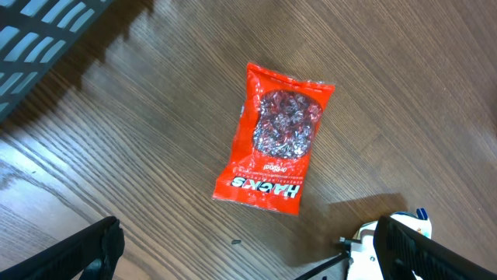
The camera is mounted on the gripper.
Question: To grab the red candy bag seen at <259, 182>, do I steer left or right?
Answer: right

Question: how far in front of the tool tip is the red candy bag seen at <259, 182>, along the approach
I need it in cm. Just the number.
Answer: 17.6

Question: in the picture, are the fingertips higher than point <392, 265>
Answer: yes

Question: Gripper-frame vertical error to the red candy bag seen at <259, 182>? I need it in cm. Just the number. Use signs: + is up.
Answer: -10.4

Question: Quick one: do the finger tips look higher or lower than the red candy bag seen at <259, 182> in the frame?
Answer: lower

